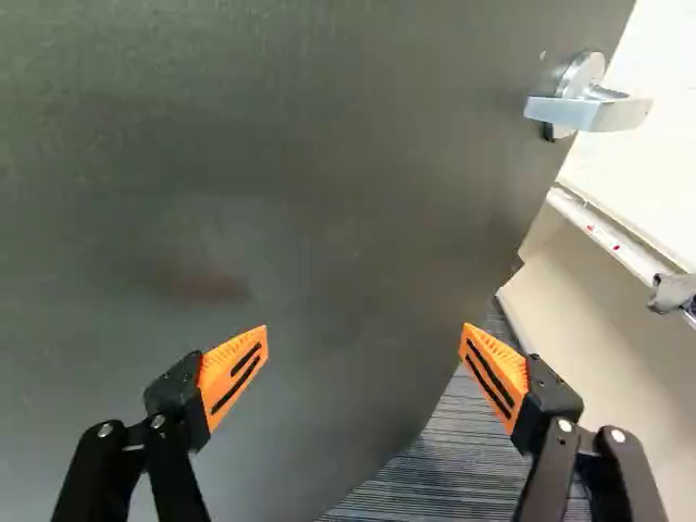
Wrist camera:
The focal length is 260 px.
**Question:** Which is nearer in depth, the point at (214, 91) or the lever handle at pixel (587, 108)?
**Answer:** The point at (214, 91)

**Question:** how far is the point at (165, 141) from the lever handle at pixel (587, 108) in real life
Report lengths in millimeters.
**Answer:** 285 millimeters

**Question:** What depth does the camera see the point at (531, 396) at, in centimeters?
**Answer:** 11.2 centimeters

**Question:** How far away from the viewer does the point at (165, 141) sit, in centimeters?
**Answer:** 14.1 centimeters

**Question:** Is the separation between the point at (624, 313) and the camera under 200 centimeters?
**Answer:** Yes

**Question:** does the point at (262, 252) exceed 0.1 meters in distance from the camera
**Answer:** Yes

